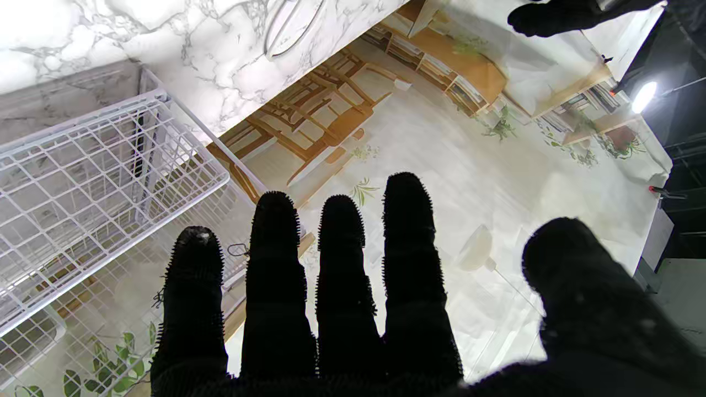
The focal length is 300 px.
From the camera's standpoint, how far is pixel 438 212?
2.506ft

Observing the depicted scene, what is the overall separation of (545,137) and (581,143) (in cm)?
16.9

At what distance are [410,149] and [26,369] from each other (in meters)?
0.914

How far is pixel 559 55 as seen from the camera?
1.133 metres

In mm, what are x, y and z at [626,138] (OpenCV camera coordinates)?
(1069, -240, 1132)

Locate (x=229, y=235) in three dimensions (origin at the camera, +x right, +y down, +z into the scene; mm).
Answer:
(-249, 72, 648)

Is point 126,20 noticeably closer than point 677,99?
Yes

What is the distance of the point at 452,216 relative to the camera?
77.1 centimetres

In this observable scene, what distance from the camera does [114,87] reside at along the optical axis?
8.78 inches

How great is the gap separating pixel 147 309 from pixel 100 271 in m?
0.125

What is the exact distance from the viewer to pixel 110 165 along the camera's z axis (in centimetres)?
29.5

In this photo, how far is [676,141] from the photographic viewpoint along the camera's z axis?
10.145ft

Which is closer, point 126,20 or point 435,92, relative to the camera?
point 126,20

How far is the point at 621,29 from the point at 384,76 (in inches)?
100.01

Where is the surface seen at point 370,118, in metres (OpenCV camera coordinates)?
(0.069, -0.231, 0.834)

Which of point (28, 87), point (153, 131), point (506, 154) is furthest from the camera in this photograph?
point (506, 154)

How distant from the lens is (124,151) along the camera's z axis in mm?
291

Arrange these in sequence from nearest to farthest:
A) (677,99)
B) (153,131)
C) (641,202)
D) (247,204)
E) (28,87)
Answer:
(28,87) < (153,131) < (247,204) < (641,202) < (677,99)

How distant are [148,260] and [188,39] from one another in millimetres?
520

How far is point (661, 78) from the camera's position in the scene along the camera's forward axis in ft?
11.895

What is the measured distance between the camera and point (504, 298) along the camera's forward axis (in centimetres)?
73.0

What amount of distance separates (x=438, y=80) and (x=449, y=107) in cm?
10.4

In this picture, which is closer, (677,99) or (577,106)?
(577,106)
